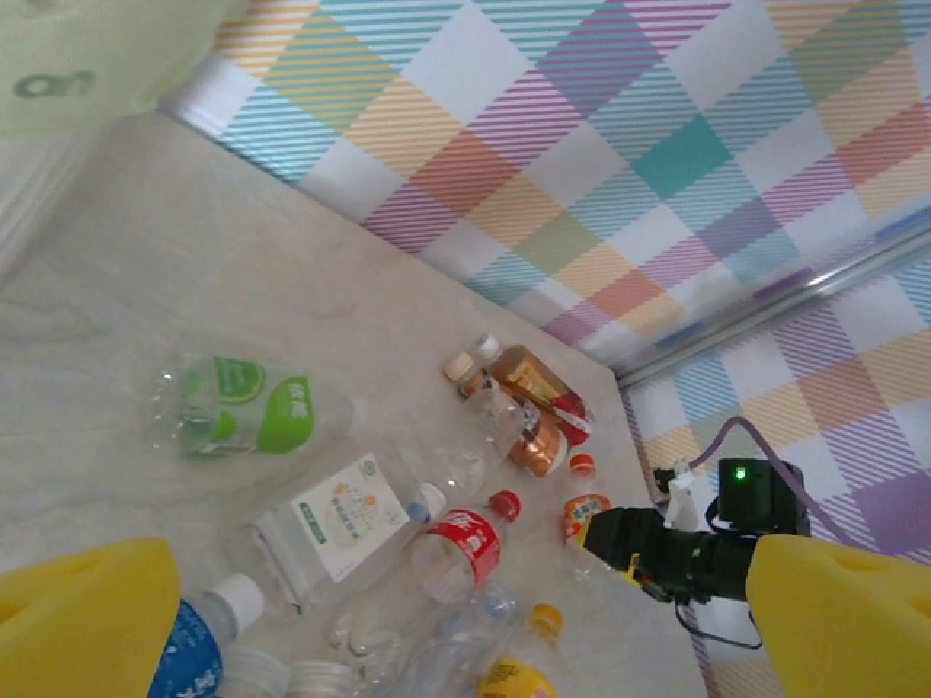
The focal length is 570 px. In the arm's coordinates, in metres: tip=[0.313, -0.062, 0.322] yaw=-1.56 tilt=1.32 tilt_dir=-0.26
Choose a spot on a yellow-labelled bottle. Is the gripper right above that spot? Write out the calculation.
Yellow-labelled bottle: at (528, 669)
Spot straight below the gripper: below the picture
Gap right in the picture ≈ 0.339 m
Gap up in the picture ≈ 0.083 m
Picture right, in the arm's axes = (cos(yaw), sin(yaw)) = (cos(-1.56), sin(-1.56)) = (0.011, -1.000)
Picture up, in the arm's axes = (-sin(yaw), cos(yaw)) = (1.000, 0.011)
Move = gap right · picture right + gap up · picture up = 0.339 · (0.011, -1.000) + 0.083 · (1.000, 0.011) = (0.087, -0.338) m
Target = tip + move = (0.313, -0.062) + (0.087, -0.338) = (0.400, -0.400) m
Length of the move = √(0.087² + (-0.338)²) = 0.349 m
Lined up (within 0.02 m)? 0.349 ≥ 0.02, so no
